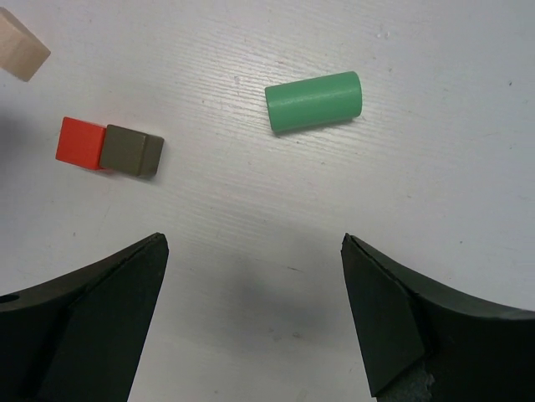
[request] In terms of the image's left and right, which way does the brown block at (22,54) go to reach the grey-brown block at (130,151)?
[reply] right
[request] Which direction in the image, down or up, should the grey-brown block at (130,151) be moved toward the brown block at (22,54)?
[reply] up
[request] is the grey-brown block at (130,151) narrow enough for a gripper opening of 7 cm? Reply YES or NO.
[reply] YES
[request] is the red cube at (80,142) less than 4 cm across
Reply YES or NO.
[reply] YES
